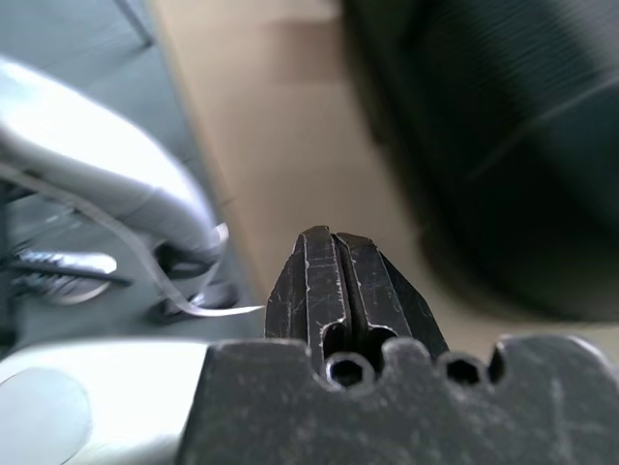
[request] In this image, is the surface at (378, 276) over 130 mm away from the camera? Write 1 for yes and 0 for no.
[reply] 0
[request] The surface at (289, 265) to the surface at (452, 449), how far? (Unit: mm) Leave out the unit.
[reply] 44
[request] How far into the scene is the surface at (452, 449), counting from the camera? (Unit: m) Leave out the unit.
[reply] 0.041
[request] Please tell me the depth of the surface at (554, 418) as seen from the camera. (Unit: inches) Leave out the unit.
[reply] 1.7
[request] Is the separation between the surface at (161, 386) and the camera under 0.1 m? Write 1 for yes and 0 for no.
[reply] 0
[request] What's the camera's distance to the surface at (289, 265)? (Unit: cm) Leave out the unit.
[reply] 7.7
